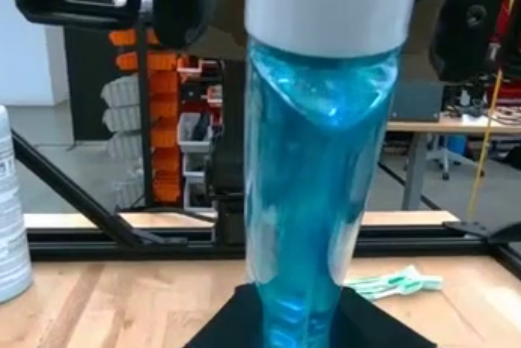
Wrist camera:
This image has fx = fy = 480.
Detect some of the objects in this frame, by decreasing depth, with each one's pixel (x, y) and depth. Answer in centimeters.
- clear plastic container: [128, 118], 265.3 cm
- clear plastic container: [119, 92], 261.3 cm
- orange storage bin: [164, 131], 260.2 cm
- orange storage bin: [167, 106], 253.8 cm
- mint green plastic clip: [410, 280], 58.6 cm

